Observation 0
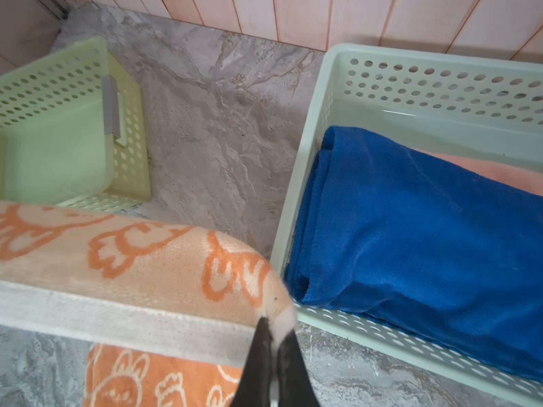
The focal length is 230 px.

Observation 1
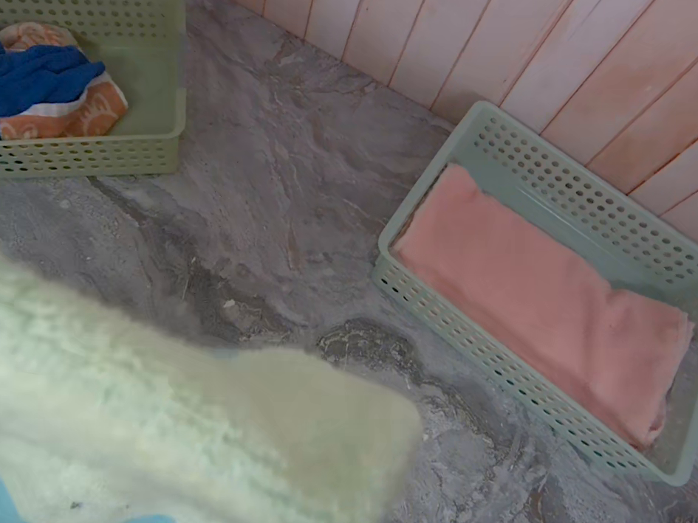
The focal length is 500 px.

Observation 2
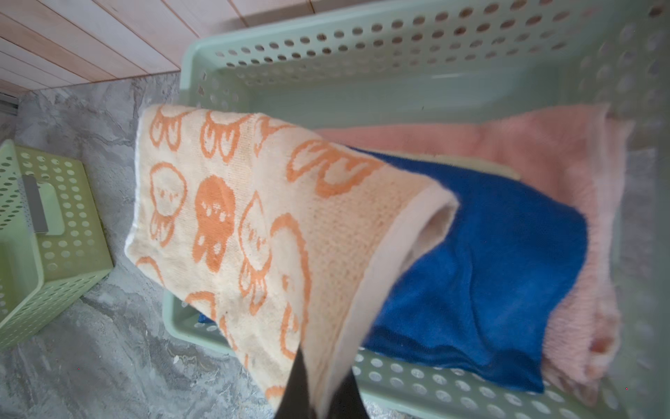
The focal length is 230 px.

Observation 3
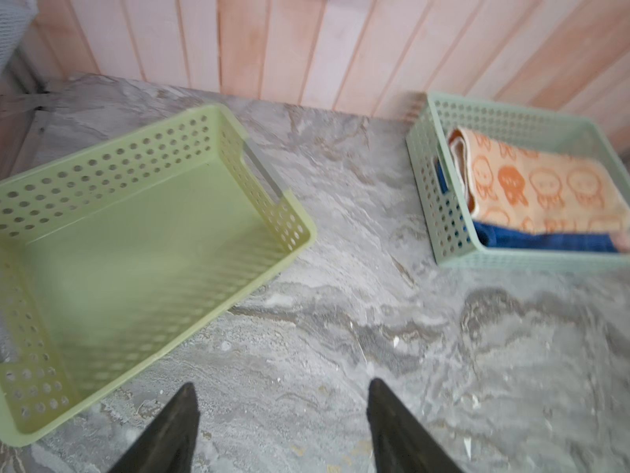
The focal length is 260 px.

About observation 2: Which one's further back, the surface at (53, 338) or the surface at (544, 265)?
The surface at (53, 338).
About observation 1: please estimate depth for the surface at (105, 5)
About 56.4 centimetres.
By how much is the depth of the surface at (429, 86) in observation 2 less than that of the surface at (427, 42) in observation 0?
4.5 centimetres.
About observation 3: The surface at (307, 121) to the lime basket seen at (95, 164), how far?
About 32.0 centimetres.
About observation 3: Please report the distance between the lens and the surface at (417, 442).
About 6.7 centimetres.
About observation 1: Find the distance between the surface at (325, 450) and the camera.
About 8.1 centimetres.
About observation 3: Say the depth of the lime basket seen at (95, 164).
About 26.1 centimetres.
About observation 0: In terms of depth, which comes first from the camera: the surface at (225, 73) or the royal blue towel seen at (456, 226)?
The royal blue towel seen at (456, 226).
